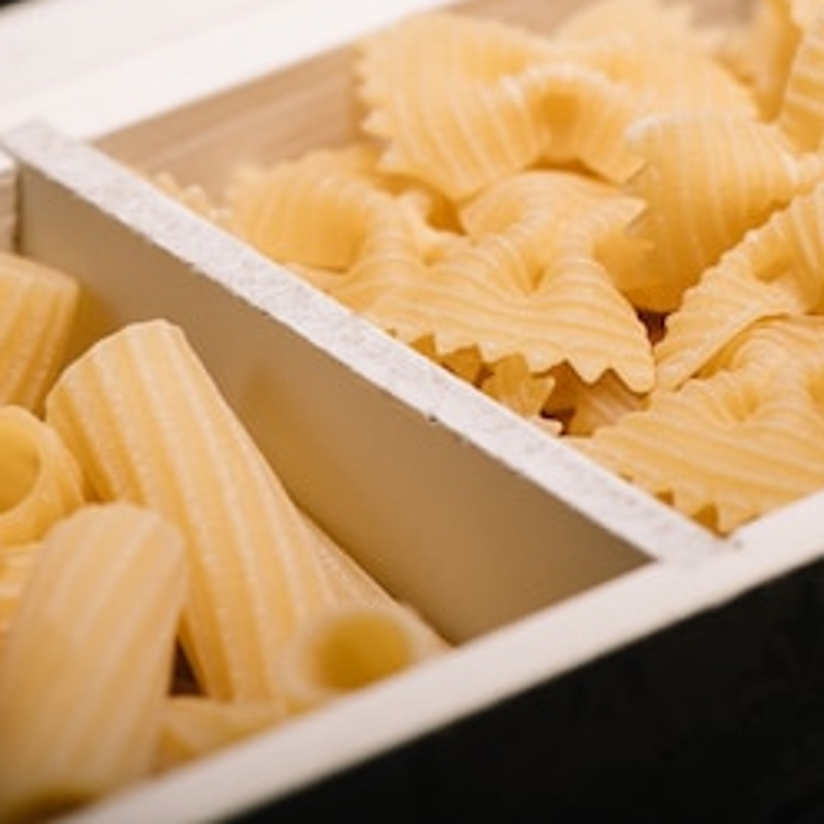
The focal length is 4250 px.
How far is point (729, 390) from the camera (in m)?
0.40
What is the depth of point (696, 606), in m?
0.36
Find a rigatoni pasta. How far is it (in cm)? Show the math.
Position in the image: (204, 496)
Edge pixels: (107, 337), (280, 692)
Apparent span = √((280 - 107)² + (692 - 337)²) = 395 px
Physical span ≈ 3.6 cm
Depth = focal length · physical span / apparent span = 4250 · 3.6 / 395 = 38.7 cm
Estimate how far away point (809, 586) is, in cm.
37.1
